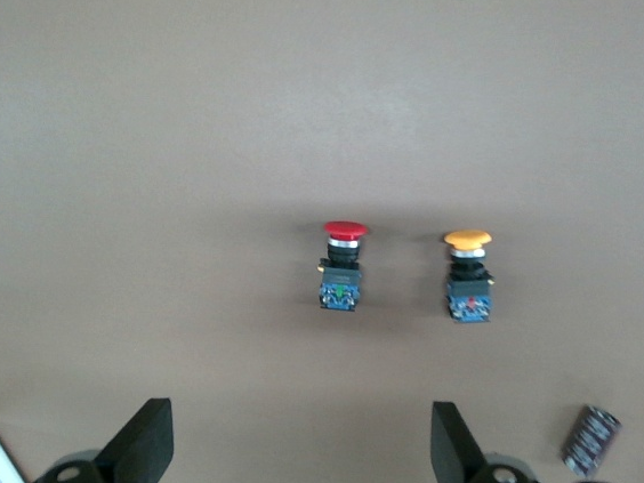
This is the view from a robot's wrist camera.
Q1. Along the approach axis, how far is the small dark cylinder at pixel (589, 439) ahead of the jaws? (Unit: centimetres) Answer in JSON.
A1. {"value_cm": 23.5}

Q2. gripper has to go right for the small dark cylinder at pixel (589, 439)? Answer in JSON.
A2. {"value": true}

